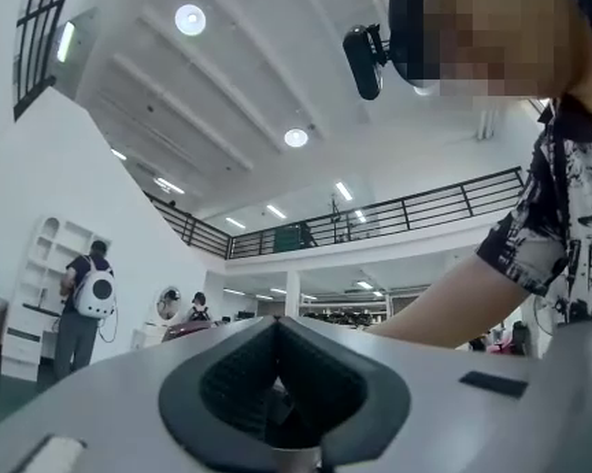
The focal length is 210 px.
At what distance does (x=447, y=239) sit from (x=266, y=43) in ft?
17.817

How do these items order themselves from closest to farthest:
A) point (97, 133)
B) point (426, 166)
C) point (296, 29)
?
point (97, 133), point (296, 29), point (426, 166)

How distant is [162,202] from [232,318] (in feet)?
19.305

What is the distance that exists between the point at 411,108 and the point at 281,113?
354.8 centimetres

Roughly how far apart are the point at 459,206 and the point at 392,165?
6.150ft

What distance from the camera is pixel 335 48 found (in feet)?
11.360

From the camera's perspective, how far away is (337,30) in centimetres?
303.0

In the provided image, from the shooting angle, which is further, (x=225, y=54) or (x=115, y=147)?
(x=115, y=147)

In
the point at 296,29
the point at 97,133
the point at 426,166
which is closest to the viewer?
the point at 97,133

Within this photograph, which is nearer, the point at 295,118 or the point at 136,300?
the point at 136,300

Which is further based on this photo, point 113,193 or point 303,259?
point 303,259

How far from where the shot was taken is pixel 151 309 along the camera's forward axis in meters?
2.798

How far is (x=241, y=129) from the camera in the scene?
5714mm

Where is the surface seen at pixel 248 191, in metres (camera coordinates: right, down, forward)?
(-1.688, -1.623, 7.178)

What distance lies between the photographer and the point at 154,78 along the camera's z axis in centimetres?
375.7

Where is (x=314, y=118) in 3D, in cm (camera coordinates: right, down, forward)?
(56.6, -321.7, 517.0)

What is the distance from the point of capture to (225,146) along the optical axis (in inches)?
238.17

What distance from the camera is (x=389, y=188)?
188.73 inches

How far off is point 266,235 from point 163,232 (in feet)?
11.378

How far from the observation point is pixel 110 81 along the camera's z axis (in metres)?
3.361

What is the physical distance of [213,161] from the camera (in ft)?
21.870

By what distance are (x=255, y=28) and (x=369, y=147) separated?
4.040 m

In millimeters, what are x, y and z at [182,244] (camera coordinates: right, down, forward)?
(-2090, 185, 3520)
